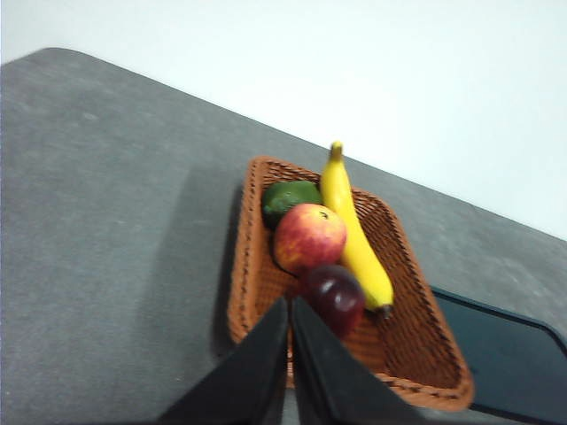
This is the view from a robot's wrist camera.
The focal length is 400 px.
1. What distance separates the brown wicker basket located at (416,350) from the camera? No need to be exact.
0.35 meters
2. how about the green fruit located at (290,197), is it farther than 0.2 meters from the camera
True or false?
True
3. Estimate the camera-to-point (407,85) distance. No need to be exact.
0.71 meters
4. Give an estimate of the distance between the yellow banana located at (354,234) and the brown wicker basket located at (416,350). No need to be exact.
0.13 meters
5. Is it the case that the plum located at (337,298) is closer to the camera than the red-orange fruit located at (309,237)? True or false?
True
